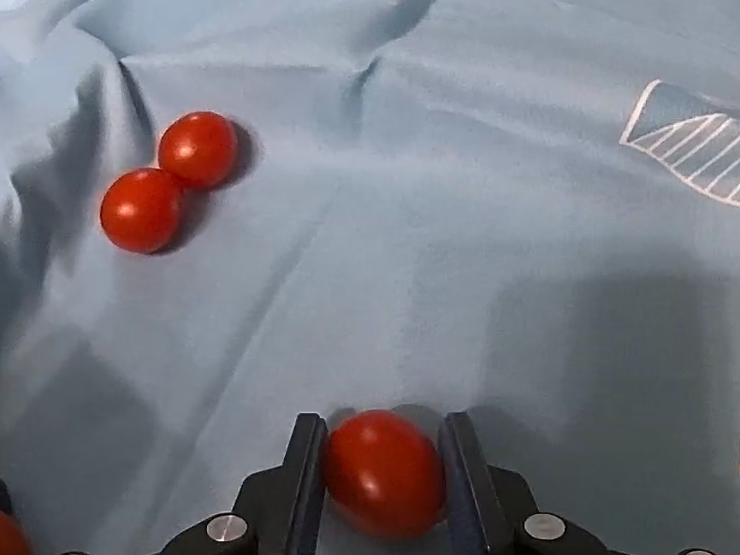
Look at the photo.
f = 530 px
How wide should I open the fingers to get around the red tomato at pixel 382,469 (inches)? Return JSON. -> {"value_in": 1.0}
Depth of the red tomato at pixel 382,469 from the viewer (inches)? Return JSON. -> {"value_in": 4.1}
